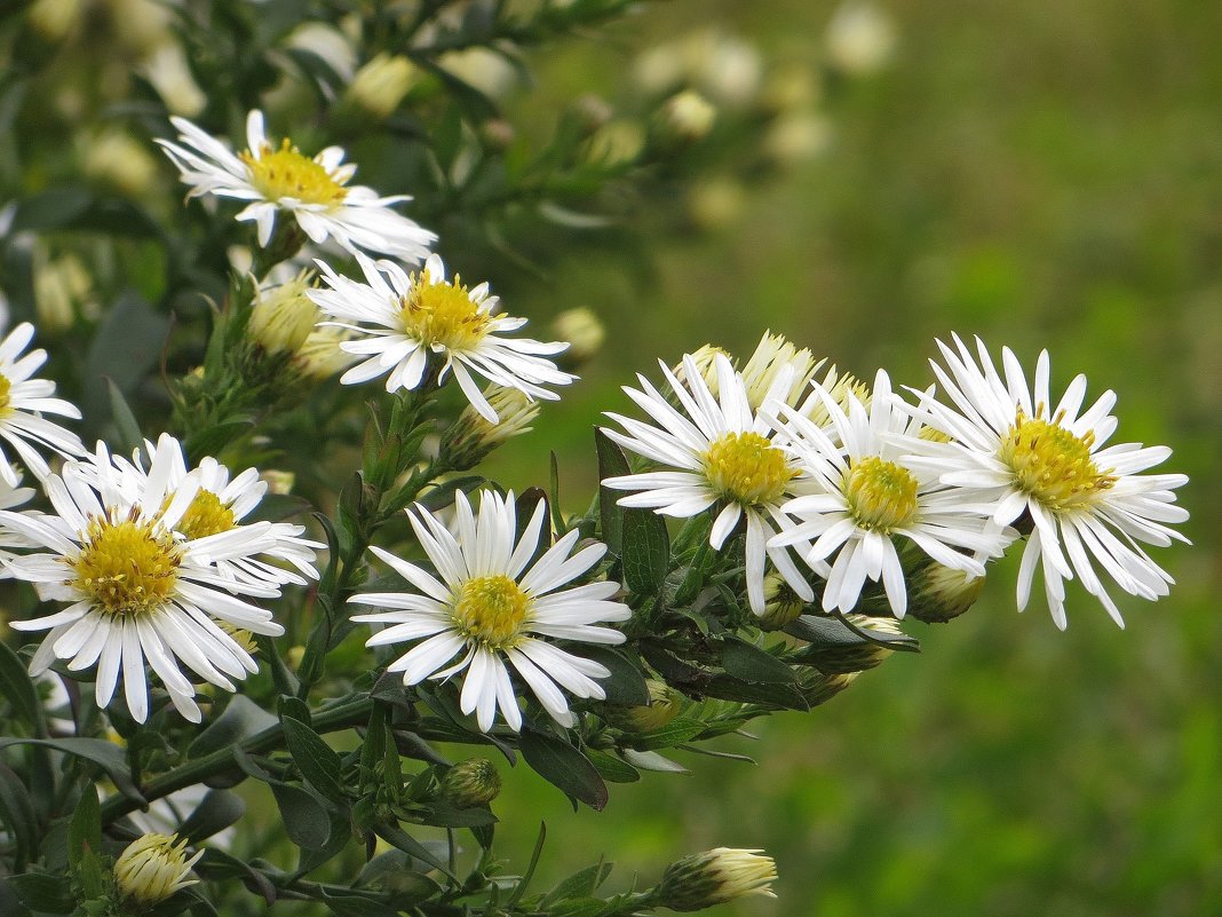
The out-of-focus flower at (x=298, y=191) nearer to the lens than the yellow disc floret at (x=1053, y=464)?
No

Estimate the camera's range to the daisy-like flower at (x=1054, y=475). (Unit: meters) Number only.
0.143

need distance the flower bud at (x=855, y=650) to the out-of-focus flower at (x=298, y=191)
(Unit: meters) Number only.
0.063

